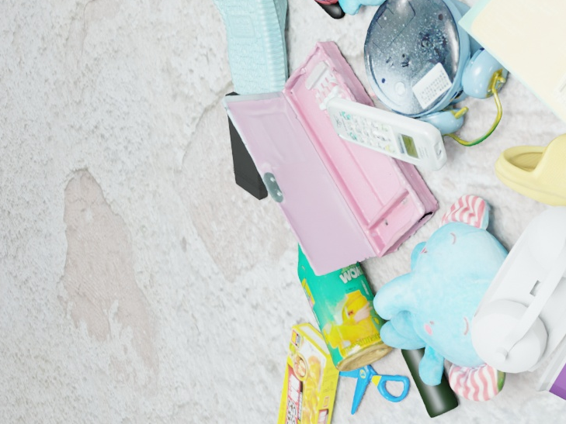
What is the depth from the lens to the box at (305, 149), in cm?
74.0
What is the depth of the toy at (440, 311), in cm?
65.3
